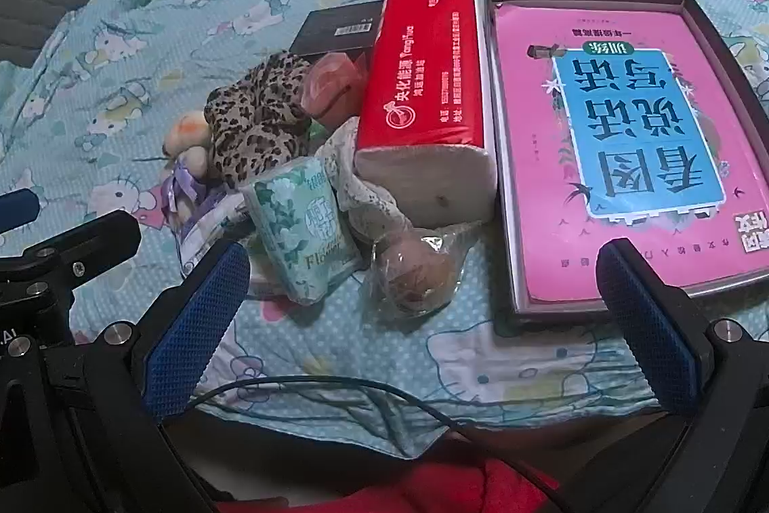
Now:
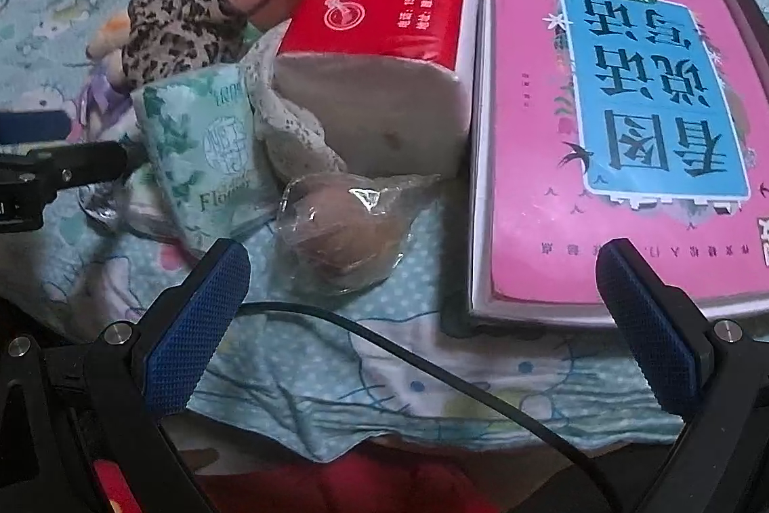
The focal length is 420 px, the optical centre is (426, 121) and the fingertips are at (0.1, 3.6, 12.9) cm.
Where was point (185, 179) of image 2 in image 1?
[294, 247]
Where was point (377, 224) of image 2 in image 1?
[442, 261]
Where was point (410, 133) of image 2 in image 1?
[455, 194]
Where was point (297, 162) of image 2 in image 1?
[375, 225]
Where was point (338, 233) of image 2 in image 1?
[418, 269]
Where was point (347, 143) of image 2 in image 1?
[412, 207]
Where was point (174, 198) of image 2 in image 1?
[286, 262]
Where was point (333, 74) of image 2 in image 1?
[399, 161]
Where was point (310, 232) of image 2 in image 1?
[398, 271]
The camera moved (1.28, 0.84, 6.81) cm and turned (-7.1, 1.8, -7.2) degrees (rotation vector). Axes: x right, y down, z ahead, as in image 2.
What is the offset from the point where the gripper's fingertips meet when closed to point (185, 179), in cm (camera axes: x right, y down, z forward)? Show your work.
Same point in image 1: (294, 247)
Lens distortion: too large to triangulate
Depth by eye ≈ 15.0 cm
Right of the camera ≈ -9.8 cm
Down from the camera ≈ 2.4 cm
Offset = (right, down, depth) - fingertips = (-9.8, 2.4, 15.0) - (0.1, 3.6, 12.9) = (-9.9, -1.2, 2.1) cm
Between the fingers? no
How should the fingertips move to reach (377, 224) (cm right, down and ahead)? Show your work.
Same point in image 1: (442, 261)
Lens distortion: small
Without the rotation = (442, 261) rotated by (7.1, -1.8, 7.2) degrees = (415, 205)
Parallax in x = 415 - 377 = 38 px
Pixels from centre = 415 - 426 = -11 px
Depth = (focal length · move right - pixels from centre · move ahead) / parallax = (420 · 1.28 - (-11) · 6.81) / 38 = (537.6 - (-74.91)) / 38 = 612.51 / 38 = 16.1 cm
Right of the camera ≈ -1.9 cm
Down from the camera ≈ 4.1 cm
Offset = (right, down, depth) - fingertips = (-1.9, 4.1, 16.1) - (0.1, 3.6, 12.9) = (-2.0, 0.5, 3.2) cm
Between the fingers? no
